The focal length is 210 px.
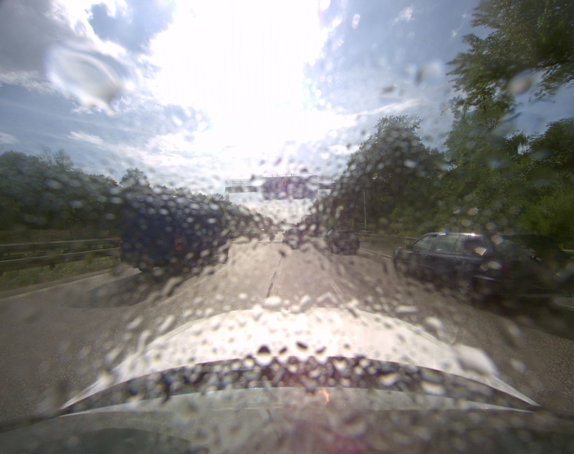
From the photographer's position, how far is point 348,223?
170 feet

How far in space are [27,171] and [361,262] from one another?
73005 millimetres

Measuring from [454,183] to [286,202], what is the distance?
19483 millimetres

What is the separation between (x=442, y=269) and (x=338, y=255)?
7.13m

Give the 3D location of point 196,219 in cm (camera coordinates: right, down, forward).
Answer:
(-358, -25, 814)

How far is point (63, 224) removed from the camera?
159ft

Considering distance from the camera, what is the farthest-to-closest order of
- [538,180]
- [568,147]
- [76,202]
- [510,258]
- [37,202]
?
[37,202], [76,202], [538,180], [568,147], [510,258]

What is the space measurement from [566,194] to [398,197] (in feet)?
71.4

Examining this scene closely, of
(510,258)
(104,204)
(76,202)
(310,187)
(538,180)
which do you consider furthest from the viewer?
(104,204)

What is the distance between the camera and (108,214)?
6725cm

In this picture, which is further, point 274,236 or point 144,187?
point 144,187

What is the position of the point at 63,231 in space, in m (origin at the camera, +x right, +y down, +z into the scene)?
(-48.47, 1.25, 45.63)

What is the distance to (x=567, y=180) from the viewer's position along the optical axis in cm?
1163

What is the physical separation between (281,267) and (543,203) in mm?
12639

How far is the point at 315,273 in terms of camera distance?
23.5 ft

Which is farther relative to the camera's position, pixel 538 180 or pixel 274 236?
pixel 274 236

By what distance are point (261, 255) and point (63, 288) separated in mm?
7939

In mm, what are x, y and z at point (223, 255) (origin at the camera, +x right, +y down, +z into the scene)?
(-3462, 1513, 10965)

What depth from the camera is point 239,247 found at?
1738cm

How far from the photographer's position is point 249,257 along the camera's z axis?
38.3ft

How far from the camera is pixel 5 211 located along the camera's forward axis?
4200 centimetres

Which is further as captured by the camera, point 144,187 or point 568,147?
point 144,187

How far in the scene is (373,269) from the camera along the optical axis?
759cm
